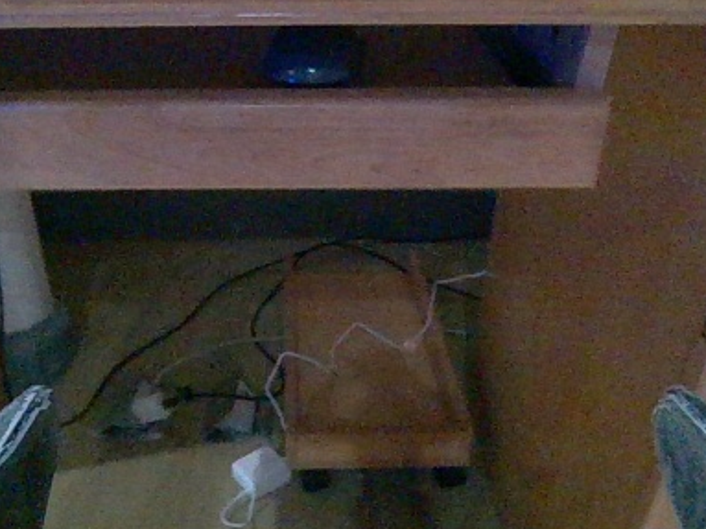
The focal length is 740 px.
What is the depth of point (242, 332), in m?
1.312
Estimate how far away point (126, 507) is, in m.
0.991
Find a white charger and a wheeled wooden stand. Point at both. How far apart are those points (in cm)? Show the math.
White charger: at (253, 472), depth ≈ 102.5 cm
Wheeled wooden stand: at (371, 382), depth ≈ 107.6 cm
Gap in the image plane ≈ 20.7 cm
Depth gap = 107.6 - 102.5 = 5.1 cm
Total distance = sqrt(gap in the image plane^2 + depth gap^2) = sqrt(20.7^2 + 5.1^2) = 21.3 cm
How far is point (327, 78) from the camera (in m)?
0.373
